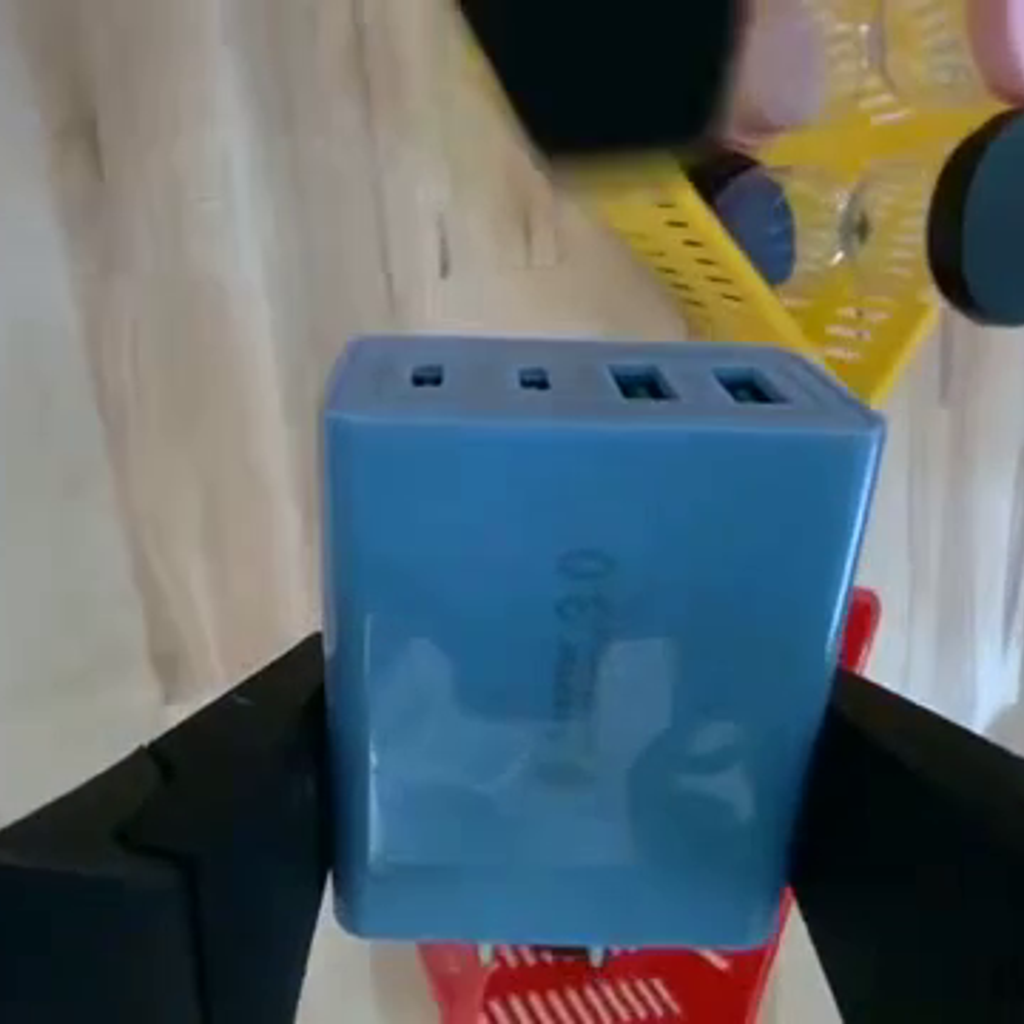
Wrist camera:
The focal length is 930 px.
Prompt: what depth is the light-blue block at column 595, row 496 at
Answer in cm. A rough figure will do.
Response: around 7 cm

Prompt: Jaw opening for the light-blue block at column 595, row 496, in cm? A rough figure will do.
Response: around 4 cm

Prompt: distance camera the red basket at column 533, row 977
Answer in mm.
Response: around 288 mm

